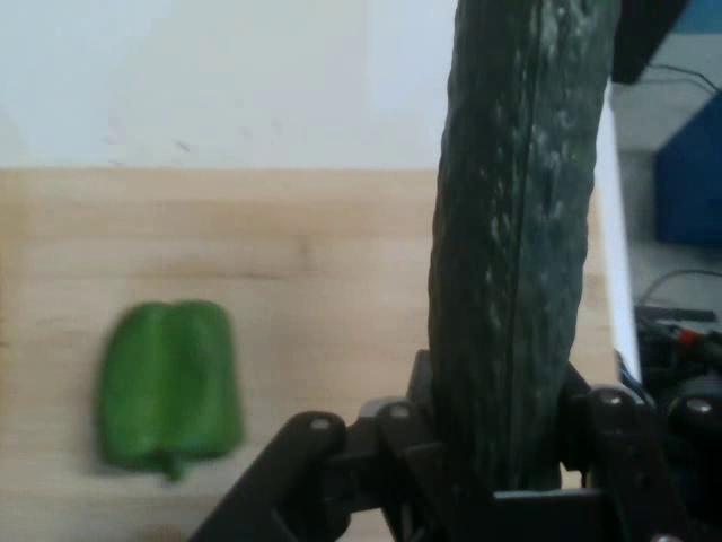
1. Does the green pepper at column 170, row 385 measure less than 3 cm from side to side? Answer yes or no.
no
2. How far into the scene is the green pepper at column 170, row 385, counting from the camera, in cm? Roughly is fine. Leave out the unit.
32
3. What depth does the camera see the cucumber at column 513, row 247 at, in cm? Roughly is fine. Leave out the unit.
14
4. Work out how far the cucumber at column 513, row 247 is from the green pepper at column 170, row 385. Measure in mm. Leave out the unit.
225
